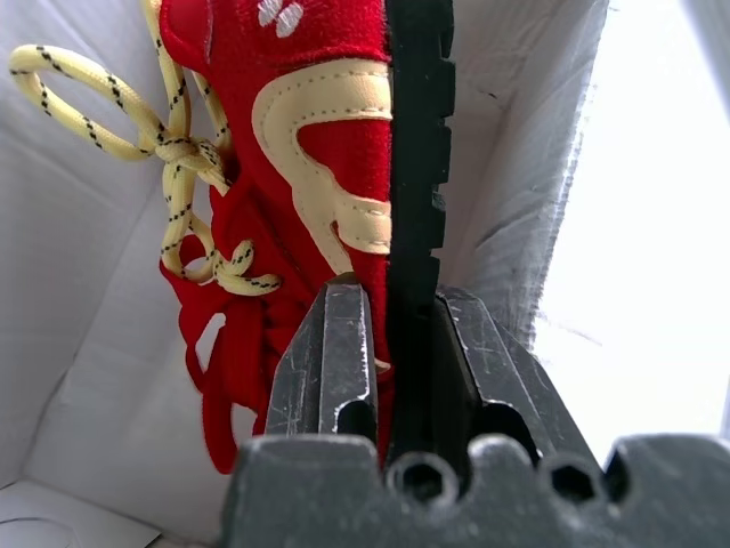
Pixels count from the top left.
How far is the point at (225, 413) from where the picture was taken?
A: 23.7 centimetres
B: 41.4 centimetres
C: 13.6 centimetres
D: 7.8 centimetres
Answer: C
Is it the point at (438, 164) or the point at (212, 399) that's closer to the camera?
A: the point at (212, 399)
B: the point at (438, 164)
Answer: B
What depth would a depth sensor at the camera report for the point at (396, 182)?
A: 30.5 centimetres
B: 7.8 centimetres
C: 15.4 centimetres
Answer: B
Depth estimate for the point at (548, 263), please.
A: 19.9 centimetres
B: 4.3 centimetres
C: 9.2 centimetres
Answer: C
